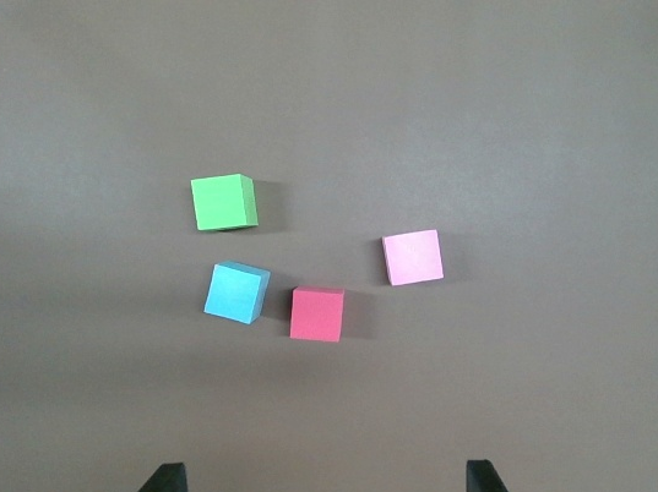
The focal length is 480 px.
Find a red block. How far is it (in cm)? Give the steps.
Pixel: (316, 306)
Endpoints: (314, 339), (319, 287)
Size in pixels = sqrt((319 - 314)**2 + (339 - 287)**2) = 52 px
Actual size ~ 6.3 cm
Distance from the camera = focal length * actual size / size in pixels = 480 * 6.3 / 52 = 58.2 cm
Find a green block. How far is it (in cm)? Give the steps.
Pixel: (224, 201)
Endpoints: (221, 177), (227, 228)
Size in pixels = sqrt((227 - 221)**2 + (228 - 177)**2) = 51 px
Actual size ~ 6.0 cm
Distance from the camera = focal length * actual size / size in pixels = 480 * 6.0 / 51 = 56.5 cm
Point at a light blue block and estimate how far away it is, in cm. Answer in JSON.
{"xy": [238, 288], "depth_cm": 57.3}
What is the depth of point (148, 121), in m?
0.605
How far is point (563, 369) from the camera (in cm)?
63.7
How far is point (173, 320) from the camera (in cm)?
63.9
